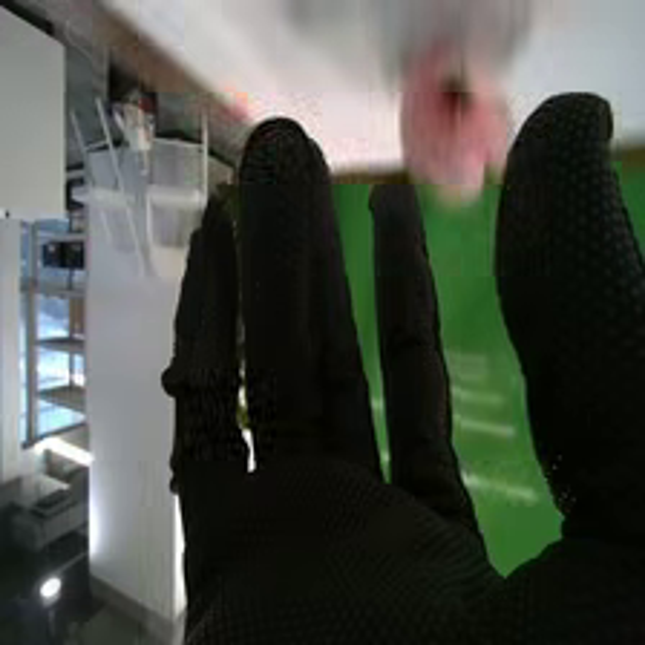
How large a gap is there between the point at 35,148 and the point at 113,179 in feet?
3.86

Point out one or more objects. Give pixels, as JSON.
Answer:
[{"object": "small pink flower", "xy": [450, 122]}]

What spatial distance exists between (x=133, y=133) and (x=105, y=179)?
56.54 inches

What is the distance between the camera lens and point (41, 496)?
4047mm

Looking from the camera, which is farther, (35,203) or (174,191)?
(174,191)

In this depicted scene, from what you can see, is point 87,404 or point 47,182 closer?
point 47,182

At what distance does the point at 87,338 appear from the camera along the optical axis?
3.06m

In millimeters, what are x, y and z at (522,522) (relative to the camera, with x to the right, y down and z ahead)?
(646, 374, 1058)

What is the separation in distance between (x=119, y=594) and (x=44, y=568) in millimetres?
1174

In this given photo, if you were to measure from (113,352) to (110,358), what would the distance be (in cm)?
4.7

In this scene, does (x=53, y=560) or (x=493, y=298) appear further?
(x=53, y=560)

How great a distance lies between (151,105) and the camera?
168.5cm

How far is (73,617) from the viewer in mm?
3055

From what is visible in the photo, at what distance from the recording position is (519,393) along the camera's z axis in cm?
106.3

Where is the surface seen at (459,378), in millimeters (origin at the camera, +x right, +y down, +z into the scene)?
(467, 115, 1134)

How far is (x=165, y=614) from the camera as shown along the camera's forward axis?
284.9 centimetres

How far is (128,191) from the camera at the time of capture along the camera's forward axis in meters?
2.73

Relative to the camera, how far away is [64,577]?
3.34 m
